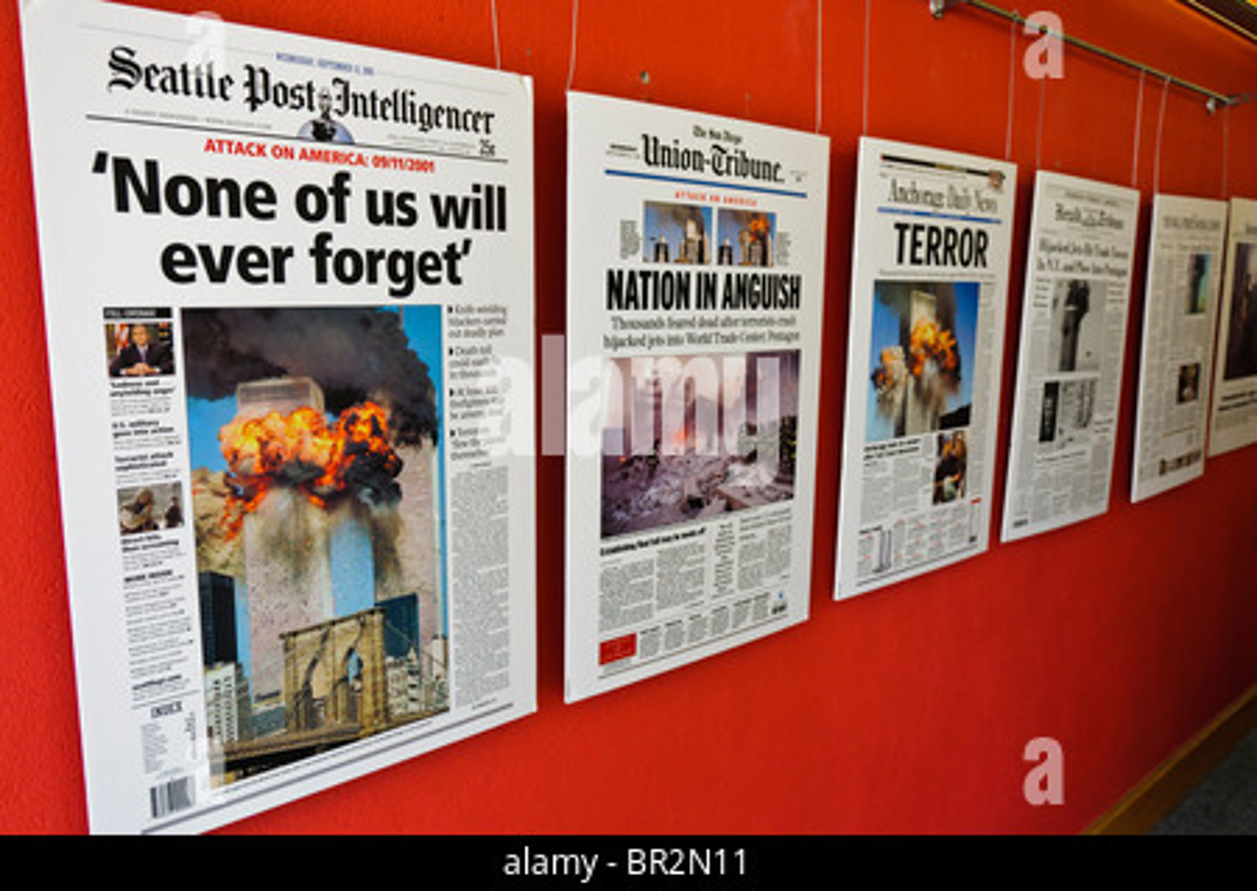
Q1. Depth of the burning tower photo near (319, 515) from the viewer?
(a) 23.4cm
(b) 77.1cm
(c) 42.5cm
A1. b

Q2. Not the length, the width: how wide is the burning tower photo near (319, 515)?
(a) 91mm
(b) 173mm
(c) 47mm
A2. b

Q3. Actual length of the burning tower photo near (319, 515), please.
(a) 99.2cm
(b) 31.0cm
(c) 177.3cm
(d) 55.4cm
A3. b

